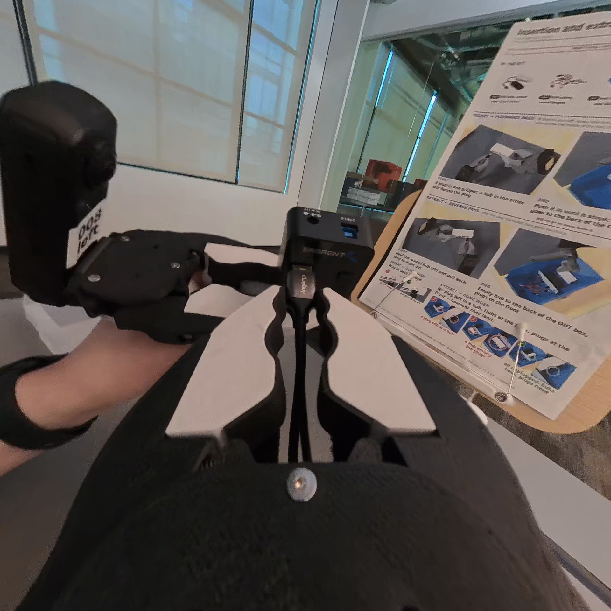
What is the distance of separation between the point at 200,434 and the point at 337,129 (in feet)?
11.594

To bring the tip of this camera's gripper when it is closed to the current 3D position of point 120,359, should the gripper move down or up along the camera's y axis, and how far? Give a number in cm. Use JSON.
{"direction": "down", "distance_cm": 4.2}

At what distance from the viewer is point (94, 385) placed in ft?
0.548

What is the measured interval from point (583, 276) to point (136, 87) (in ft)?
9.754

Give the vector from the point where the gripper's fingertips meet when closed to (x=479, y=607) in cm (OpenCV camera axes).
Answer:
(2.6, 5.1, -10.8)

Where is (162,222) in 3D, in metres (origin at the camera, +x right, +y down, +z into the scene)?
(-1.429, -0.828, 2.560)

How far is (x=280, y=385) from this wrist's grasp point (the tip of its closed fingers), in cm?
7.6

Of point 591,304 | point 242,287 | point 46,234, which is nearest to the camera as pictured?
point 46,234

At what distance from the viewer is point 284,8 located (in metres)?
2.454

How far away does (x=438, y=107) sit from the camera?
4643 millimetres

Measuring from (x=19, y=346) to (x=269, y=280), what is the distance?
1.434 ft

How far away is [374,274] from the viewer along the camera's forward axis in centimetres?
44.9

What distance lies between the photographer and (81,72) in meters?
1.838

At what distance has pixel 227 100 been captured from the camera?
98.75 inches

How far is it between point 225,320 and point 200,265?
0.357ft

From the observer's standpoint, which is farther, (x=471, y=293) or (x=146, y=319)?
(x=471, y=293)

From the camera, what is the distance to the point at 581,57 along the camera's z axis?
1.009 ft

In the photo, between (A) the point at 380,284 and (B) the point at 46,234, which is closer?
(B) the point at 46,234

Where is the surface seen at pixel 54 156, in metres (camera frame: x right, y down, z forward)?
(-0.096, -0.057, 0.098)

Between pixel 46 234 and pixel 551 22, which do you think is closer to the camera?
pixel 46 234

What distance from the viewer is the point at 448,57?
321.6 centimetres

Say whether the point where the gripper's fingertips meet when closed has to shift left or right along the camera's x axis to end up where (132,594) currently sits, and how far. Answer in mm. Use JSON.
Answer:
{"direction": "left", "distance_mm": 25}

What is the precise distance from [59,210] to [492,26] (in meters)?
4.067

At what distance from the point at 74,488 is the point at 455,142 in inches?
24.93

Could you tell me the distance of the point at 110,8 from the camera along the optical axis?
5.882 feet

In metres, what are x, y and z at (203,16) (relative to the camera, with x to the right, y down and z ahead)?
(-0.846, -2.388, 2.120)

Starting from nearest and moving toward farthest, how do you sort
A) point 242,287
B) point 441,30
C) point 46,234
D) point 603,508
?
point 46,234
point 242,287
point 603,508
point 441,30
